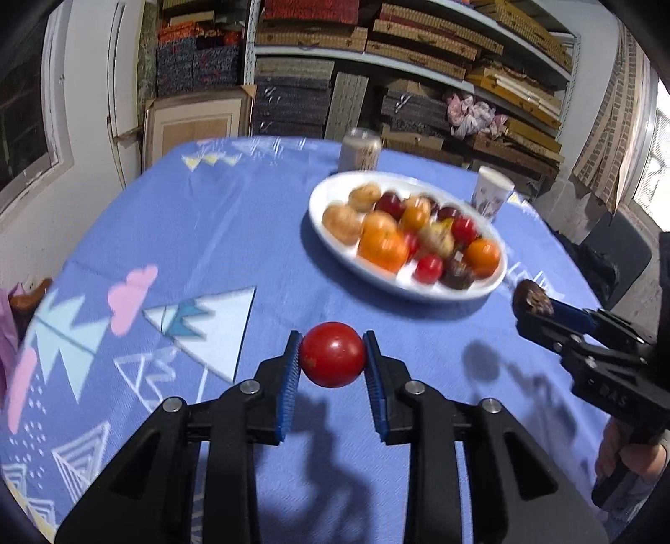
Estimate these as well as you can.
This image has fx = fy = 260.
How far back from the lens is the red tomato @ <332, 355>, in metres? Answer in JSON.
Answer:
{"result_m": 0.102}
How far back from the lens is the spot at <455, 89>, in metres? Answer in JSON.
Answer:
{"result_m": 1.020}
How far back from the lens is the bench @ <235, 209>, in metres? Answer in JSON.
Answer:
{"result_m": 0.322}
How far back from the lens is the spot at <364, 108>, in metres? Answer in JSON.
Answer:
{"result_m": 1.203}
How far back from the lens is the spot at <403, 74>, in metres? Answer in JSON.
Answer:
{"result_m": 1.008}
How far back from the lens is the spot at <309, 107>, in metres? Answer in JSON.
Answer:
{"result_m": 1.121}
